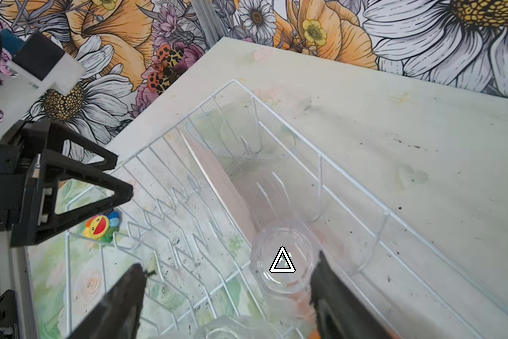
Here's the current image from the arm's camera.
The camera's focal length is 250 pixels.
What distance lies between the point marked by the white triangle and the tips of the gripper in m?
0.154

